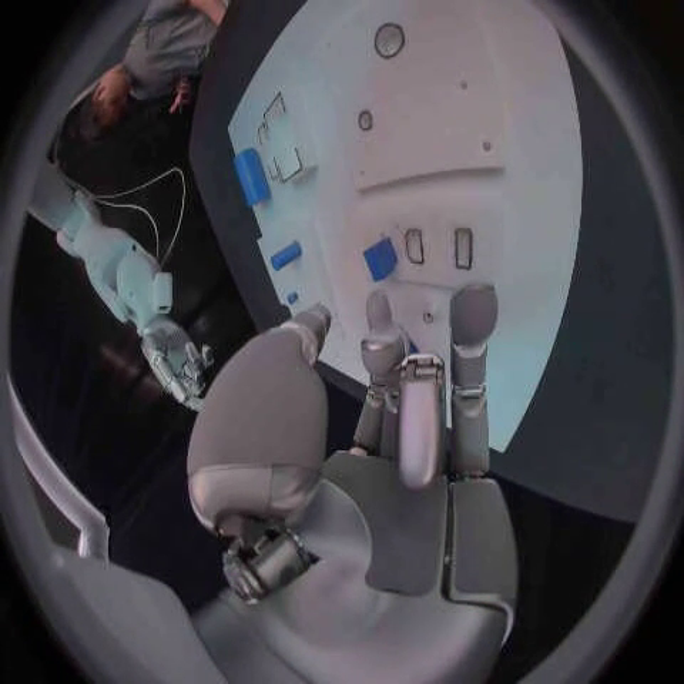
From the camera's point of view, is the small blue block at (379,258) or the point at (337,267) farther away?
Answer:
the point at (337,267)
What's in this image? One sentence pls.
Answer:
A wrist-camera view of a grey robot hand reaching over a white board with blue pieces and cutouts on it, with another robot hand and a person off to the left.
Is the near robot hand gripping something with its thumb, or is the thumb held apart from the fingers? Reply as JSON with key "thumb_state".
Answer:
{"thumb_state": "held apart from the fingers"}
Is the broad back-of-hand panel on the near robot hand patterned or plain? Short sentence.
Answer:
It's plain grey with no printed pattern.
